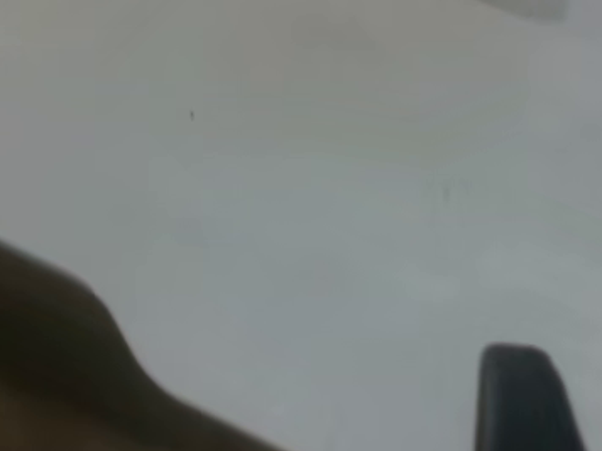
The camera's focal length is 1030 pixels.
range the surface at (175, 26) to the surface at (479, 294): 17.9 cm
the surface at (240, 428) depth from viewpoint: 41.1 cm
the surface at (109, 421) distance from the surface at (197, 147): 75.3 cm
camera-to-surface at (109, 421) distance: 113.7 cm
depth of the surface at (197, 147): 44.4 cm
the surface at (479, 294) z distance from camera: 42.9 cm
